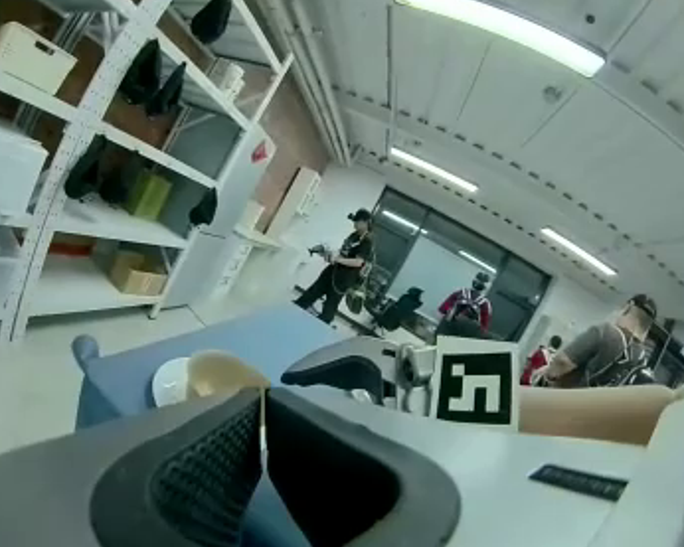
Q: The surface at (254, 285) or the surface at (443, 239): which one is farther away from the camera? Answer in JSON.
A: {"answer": "surface at (443, 239)"}
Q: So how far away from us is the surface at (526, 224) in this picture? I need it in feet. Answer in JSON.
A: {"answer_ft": 15.3}
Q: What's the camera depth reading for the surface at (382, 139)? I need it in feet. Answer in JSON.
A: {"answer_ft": 14.1}
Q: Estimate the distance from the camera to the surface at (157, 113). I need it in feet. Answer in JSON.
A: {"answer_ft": 3.1}
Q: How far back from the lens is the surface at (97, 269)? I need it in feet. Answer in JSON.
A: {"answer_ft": 4.7}
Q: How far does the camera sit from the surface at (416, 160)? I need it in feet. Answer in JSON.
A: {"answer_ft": 12.3}
